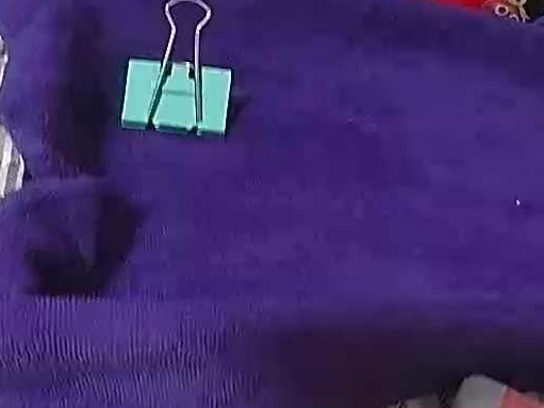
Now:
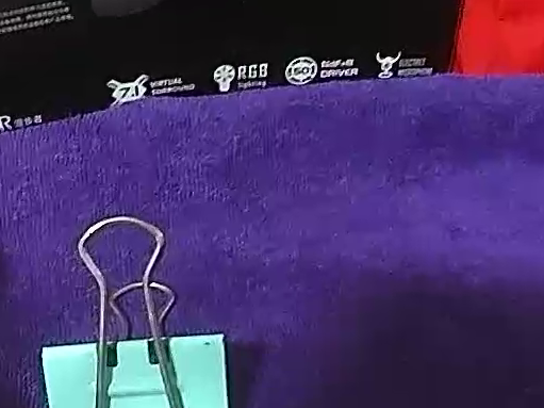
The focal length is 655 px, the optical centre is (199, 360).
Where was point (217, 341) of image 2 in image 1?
[228, 75]
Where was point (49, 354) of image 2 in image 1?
[132, 63]
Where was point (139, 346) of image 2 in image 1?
[185, 67]
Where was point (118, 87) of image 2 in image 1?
out of view
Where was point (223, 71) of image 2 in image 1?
out of view
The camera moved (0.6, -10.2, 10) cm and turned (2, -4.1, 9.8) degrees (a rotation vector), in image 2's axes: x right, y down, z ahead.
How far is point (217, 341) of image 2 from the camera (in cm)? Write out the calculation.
Match in image 1: (228, 75)
Lens distortion: too large to triangulate
Estimated depth ≈ 14.4 cm
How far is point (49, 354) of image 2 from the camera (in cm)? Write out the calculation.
Match in image 1: (132, 63)
Lens distortion: too large to triangulate
Estimated depth ≈ 14.4 cm
